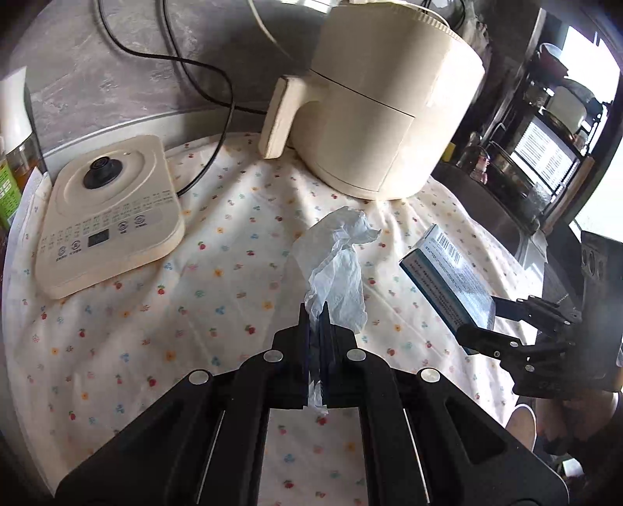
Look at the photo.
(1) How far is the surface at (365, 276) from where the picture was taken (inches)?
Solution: I'd estimate 9.1 inches.
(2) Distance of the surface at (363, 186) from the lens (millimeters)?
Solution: It's about 284 millimeters away.
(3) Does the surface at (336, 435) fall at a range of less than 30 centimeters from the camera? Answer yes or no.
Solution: Yes
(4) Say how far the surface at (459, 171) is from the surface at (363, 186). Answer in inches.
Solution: ~19.9 inches
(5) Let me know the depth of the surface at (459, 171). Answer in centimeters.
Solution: It's roughly 58.5 centimeters from the lens.
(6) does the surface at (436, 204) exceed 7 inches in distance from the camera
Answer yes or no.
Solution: Yes
